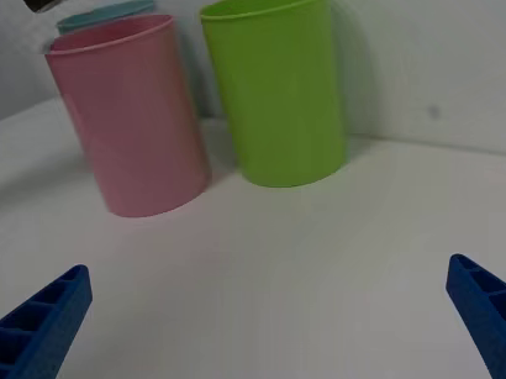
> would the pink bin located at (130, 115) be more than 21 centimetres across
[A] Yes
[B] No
[B]
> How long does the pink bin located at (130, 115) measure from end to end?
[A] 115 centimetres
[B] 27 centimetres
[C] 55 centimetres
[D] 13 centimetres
[B]
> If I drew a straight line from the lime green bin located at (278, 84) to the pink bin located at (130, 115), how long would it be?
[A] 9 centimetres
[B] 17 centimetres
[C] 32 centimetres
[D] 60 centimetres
[B]
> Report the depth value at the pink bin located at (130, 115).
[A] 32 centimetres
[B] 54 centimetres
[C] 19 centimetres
[B]
